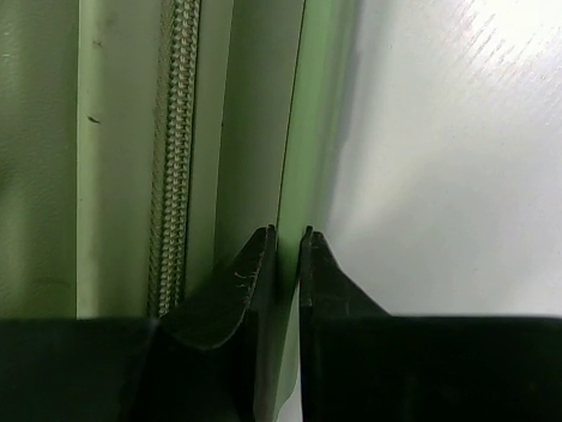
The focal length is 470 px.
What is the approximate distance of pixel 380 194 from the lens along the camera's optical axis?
0.21 metres

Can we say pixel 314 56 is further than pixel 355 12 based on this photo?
No

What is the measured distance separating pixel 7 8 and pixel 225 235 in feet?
0.37

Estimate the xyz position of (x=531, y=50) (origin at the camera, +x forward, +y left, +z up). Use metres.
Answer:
(0.171, -0.097, 0.062)

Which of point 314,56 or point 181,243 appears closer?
point 314,56

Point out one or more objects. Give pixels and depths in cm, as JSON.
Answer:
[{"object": "zipper", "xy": [171, 74], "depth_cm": 16.1}]

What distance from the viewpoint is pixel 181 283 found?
0.18m

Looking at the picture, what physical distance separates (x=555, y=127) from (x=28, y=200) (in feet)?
0.66

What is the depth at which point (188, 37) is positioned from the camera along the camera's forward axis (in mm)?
161

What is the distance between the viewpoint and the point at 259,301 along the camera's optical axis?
94mm

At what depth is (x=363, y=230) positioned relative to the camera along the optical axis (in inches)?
8.51

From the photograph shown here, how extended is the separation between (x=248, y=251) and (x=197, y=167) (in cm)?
6.0

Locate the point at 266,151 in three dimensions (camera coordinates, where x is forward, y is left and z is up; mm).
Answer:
(194, 6, 25)

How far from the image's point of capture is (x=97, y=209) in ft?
0.53

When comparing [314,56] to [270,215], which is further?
[270,215]

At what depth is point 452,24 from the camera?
0.593ft

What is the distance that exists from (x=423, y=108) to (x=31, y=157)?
15.4cm

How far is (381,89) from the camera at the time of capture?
0.20 meters
